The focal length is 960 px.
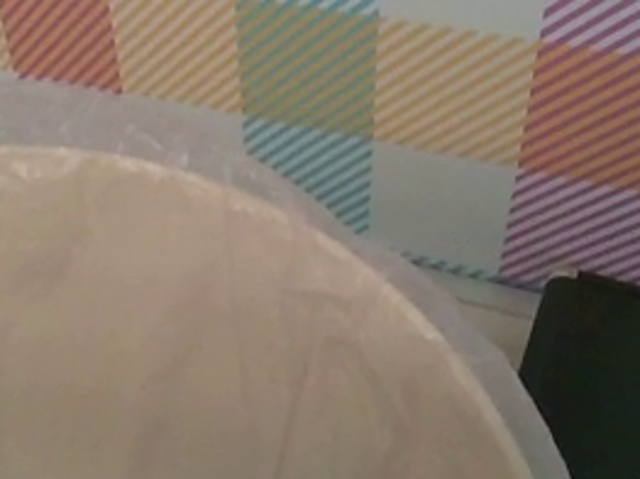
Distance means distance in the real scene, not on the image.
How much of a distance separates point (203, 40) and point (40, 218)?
1.152 ft

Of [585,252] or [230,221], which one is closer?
[230,221]

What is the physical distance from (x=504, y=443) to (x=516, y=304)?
454 millimetres

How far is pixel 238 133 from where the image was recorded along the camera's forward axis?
24.90 inches

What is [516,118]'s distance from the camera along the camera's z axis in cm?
55.9

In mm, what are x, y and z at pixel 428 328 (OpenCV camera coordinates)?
(22, 18, 205)

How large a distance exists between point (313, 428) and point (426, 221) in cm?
37.6

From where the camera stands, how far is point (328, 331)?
0.237 meters

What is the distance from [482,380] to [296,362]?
7.2 centimetres

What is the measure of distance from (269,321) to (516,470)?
3.50 inches

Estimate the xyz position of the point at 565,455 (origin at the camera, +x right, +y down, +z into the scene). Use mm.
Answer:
(110, 98, 455)

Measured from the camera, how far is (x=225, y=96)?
0.615 metres

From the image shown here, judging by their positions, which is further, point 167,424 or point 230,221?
point 167,424

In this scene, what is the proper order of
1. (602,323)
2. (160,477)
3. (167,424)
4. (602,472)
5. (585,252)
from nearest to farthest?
(167,424), (160,477), (602,472), (602,323), (585,252)

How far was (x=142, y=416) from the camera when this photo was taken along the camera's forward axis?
311 millimetres

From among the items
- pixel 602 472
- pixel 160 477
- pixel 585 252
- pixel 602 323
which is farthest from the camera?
pixel 585 252

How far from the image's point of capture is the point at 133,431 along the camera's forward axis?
317 millimetres

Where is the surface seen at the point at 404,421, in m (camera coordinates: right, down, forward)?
(0.019, 0.041, 0.226)

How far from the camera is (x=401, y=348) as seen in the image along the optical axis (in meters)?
0.213

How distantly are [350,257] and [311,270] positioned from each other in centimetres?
1.2

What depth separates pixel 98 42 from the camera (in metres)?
0.616

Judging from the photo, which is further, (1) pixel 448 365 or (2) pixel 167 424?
(2) pixel 167 424

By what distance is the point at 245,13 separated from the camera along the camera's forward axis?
56.7cm
